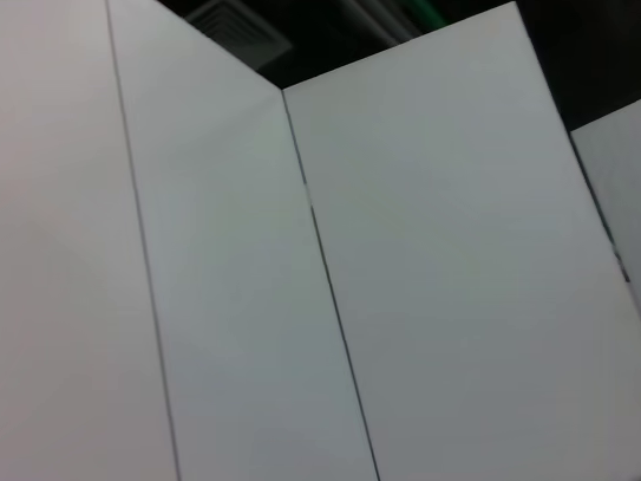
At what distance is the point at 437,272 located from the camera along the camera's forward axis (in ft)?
3.156

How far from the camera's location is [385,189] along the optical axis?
1.041 m

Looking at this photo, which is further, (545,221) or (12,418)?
(545,221)

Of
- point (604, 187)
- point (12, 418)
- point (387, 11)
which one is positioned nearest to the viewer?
point (12, 418)

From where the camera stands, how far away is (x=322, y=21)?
318.2cm

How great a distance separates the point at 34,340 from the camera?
0.513m

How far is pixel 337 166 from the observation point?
3.554 ft

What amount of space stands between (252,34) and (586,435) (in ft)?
8.506

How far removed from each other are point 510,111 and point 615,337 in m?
0.352

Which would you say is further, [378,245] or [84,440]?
[378,245]

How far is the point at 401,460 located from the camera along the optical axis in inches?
34.78

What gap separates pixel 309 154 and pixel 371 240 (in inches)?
7.25

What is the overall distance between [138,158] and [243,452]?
306 mm

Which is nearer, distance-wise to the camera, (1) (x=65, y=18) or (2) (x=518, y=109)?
(1) (x=65, y=18)

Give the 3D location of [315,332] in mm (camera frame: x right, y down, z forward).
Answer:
(-6, 119, 925)

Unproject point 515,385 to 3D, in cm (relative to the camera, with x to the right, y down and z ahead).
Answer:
(23.8, 17.8, 87.8)

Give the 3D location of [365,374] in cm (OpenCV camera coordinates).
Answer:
(5.8, 17.4, 93.5)

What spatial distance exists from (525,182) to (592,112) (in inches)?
145.06

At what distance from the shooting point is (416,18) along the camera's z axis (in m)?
3.092

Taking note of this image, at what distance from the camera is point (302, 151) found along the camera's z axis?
1112mm

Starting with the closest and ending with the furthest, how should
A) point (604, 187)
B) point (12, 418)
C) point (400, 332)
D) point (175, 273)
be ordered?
point (12, 418), point (175, 273), point (400, 332), point (604, 187)

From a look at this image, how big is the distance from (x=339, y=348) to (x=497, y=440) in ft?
0.767

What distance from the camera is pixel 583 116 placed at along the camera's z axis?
14.256ft
